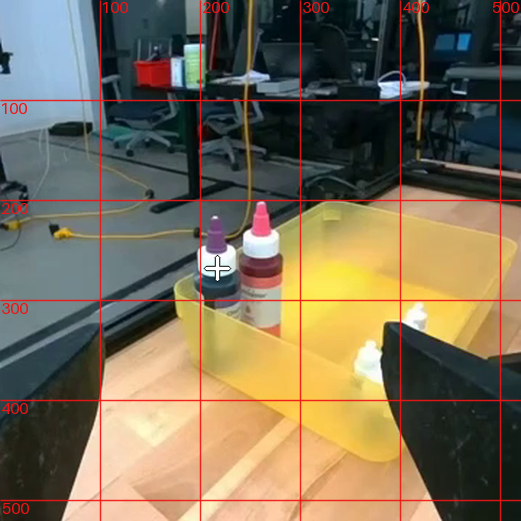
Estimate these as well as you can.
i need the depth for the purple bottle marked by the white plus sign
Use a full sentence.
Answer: From the lens, the purple bottle marked by the white plus sign is about 335 mm away.
